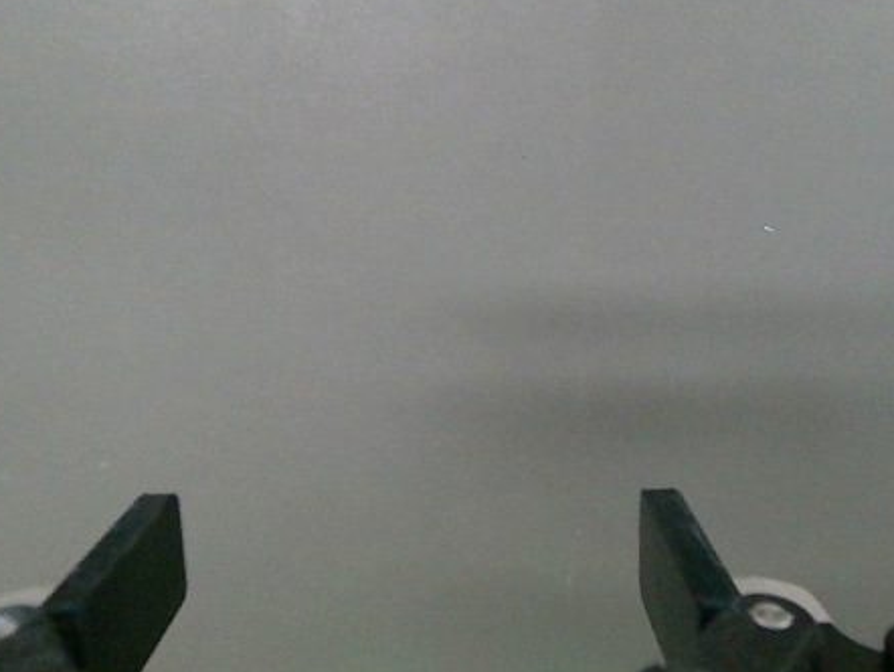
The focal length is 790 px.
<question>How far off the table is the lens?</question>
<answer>23.0 inches</answer>
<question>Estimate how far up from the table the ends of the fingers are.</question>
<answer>17.1 inches</answer>
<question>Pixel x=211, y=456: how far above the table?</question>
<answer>0.0 inches</answer>
